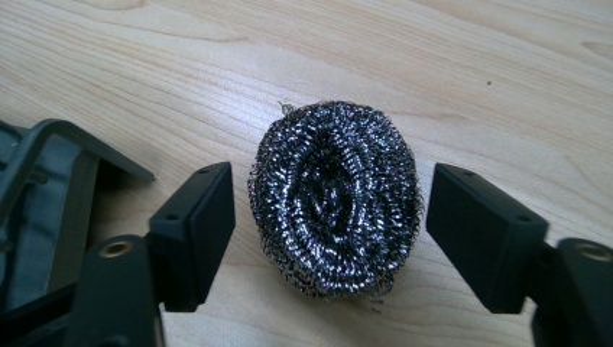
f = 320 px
Is there a round steel-wool scourer in this image?
Answer: Yes.
